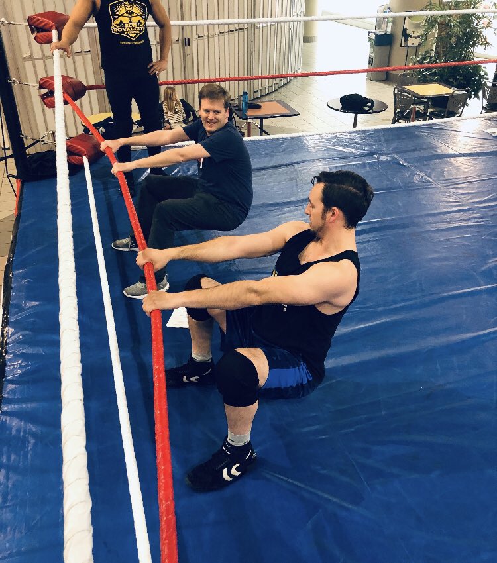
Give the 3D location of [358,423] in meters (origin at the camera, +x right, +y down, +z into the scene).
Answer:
(0.40, 0.51, 1.77)

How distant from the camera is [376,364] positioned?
79.2 inches

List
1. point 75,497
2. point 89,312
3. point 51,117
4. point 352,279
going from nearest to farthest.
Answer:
point 75,497, point 352,279, point 89,312, point 51,117

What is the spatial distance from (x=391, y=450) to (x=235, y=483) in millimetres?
548

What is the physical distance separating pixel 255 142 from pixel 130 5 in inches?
64.1

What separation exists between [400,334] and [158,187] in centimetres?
139

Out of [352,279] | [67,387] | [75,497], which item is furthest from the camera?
[352,279]

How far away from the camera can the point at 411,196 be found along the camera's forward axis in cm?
333

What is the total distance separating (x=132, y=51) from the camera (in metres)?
2.74

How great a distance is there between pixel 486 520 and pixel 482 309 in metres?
1.11

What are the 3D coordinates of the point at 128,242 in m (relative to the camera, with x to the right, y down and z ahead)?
(-0.66, -0.21, 2.68)

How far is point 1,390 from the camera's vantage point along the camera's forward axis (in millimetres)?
1835

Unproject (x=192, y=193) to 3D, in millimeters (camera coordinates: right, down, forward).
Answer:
(-294, -465, 2561)

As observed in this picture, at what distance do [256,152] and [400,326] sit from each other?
2215 millimetres

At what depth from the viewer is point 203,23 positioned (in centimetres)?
334

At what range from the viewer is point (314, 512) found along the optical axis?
148 centimetres

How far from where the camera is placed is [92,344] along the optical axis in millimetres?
2080

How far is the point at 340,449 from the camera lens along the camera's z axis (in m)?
1.67

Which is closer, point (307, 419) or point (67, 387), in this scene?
point (67, 387)

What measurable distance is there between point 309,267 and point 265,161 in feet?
7.82

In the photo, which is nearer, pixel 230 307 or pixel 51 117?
pixel 230 307

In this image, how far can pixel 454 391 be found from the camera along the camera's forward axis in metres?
1.90

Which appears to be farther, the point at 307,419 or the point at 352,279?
the point at 307,419
